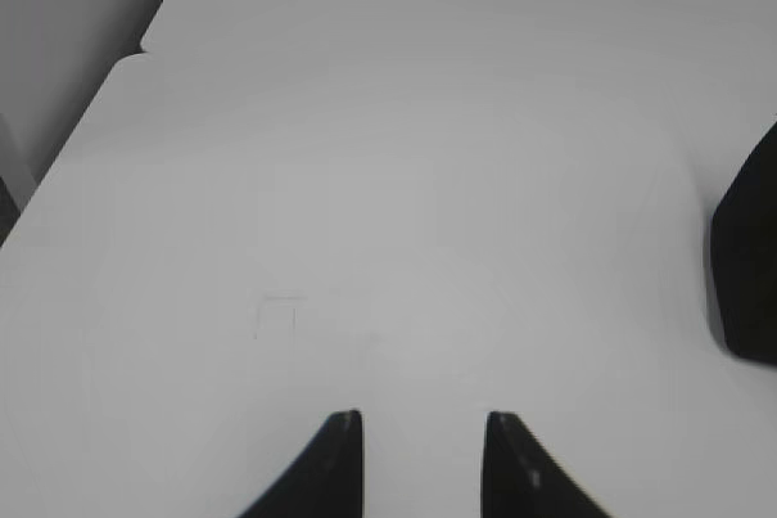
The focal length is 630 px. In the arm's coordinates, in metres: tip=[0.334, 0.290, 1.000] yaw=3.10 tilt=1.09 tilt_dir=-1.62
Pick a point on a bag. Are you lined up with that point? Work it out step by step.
Bag: pixel (772, 259)
Spot straight below the gripper: below the image
Offset right in the image ≈ 0.207 m
Offset up in the image ≈ 0.207 m
Image right, in the arm's axes = (cos(yaw), sin(yaw)) = (cos(3.10), sin(3.10)) = (-0.999, 0.042)
Image up, in the arm's axes = (-sin(yaw), cos(yaw)) = (-0.042, -0.999)
Move = offset right * image right + offset up * image up = 0.207 * (-0.999, 0.042) + 0.207 * (-0.042, -0.999) = (-0.215, -0.198) m
Goal = tip + move = (0.334, 0.290) + (-0.215, -0.198) = (0.119, 0.092) m
Distance to move = sqrt((-0.215)^2 + (-0.198)^2) = 0.292 m
Lined up (within 0.02 m)? 0.292 >= 0.02, so no
